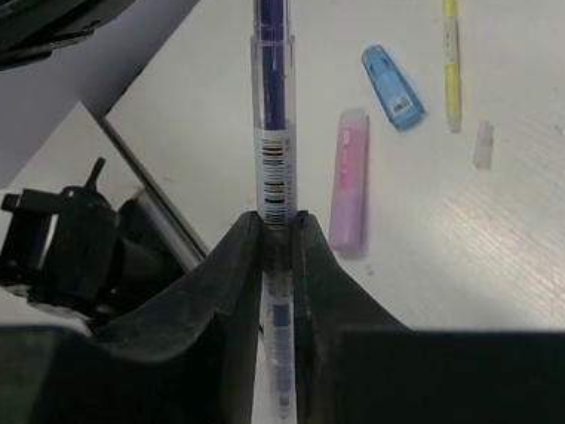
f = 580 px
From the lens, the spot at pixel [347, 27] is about 51.0cm away.
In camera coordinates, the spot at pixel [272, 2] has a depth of 12.1cm.
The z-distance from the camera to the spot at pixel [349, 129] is 45.6cm.
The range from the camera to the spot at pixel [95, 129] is 65.9cm.
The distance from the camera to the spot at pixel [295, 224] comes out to 13.5cm.
